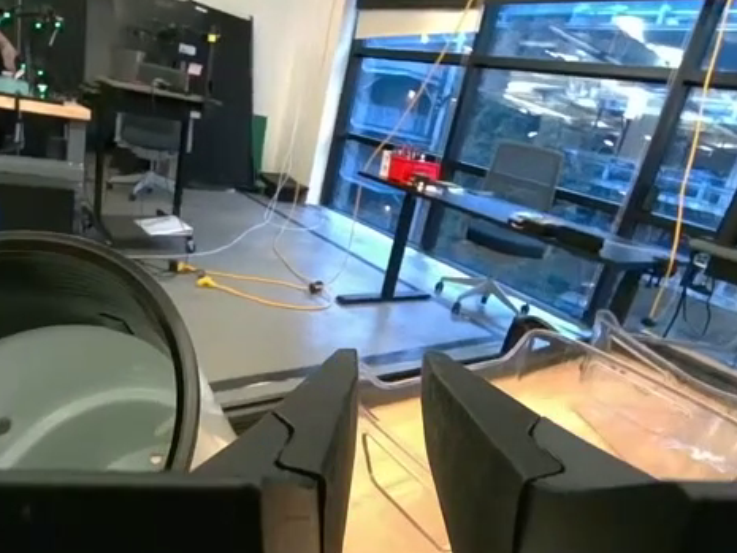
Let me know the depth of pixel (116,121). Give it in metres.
3.311 metres
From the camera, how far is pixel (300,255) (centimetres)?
383.5 centimetres
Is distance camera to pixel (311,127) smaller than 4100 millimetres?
No
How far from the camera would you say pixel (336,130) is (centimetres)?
538.7 centimetres
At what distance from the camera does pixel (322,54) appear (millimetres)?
5104 millimetres
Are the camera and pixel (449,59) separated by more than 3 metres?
Yes
